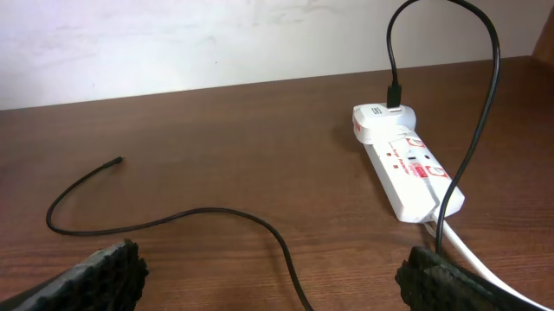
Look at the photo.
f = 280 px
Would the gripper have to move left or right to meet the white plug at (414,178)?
Right.
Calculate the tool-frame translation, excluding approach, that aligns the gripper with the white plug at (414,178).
14.6 centimetres to the right, then 7.4 centimetres down.
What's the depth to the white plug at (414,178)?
29.4 centimetres.
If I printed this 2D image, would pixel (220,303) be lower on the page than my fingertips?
Yes.
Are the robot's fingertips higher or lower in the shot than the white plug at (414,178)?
Lower.
